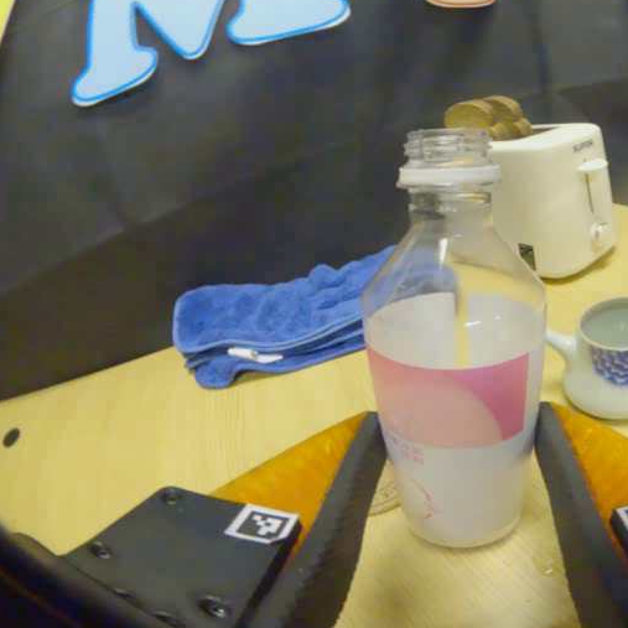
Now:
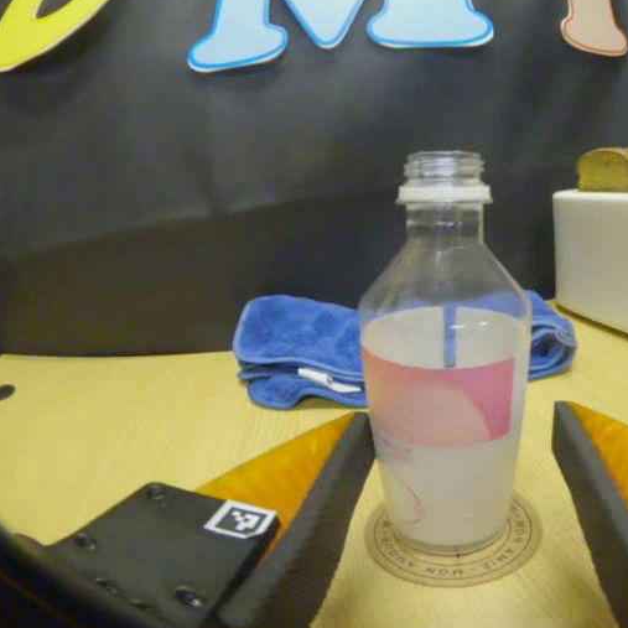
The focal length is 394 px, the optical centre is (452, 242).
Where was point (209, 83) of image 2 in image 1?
[96, 114]
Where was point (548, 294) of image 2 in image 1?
hidden
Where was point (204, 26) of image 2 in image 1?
[81, 61]
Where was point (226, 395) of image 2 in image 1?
[180, 387]
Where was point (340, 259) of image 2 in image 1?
[239, 241]
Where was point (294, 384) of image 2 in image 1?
[228, 363]
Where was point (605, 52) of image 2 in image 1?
[470, 5]
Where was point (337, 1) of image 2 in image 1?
[197, 11]
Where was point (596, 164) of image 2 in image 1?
[458, 117]
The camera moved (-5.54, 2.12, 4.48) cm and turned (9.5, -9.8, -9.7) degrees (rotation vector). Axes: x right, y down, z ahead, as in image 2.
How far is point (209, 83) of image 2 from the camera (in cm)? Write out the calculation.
In image 1: (96, 114)
Lens distortion: too large to triangulate
Depth: about 34.5 cm
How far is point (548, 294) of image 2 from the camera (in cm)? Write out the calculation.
In image 1: hidden, so can't triangulate
Depth: about 51.6 cm
